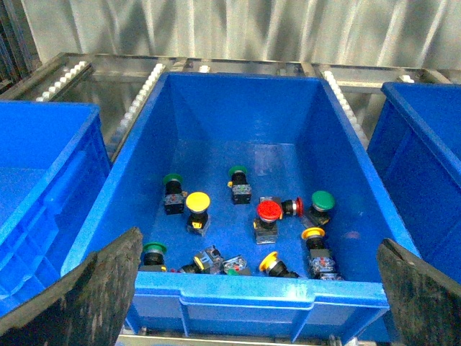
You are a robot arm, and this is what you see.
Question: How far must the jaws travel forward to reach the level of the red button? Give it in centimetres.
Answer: 29.7 cm

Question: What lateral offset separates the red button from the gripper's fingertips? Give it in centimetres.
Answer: right by 5.3 cm

